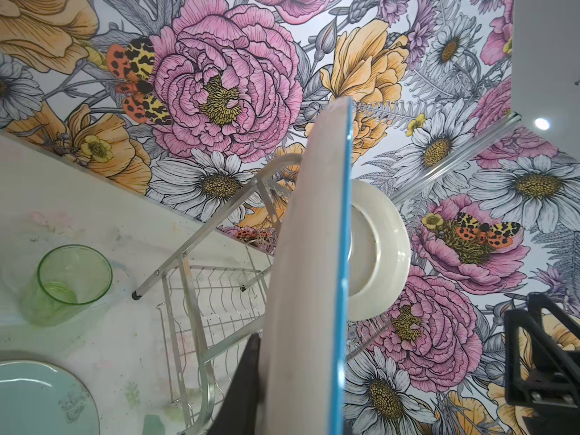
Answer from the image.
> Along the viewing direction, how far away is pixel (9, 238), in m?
Around 0.345 m
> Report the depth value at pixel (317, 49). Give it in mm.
Around 514 mm
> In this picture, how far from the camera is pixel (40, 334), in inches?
Around 12.6 in
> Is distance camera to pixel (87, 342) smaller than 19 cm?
No
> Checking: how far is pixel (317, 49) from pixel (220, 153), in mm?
Around 313 mm
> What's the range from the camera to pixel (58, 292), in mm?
Around 358 mm
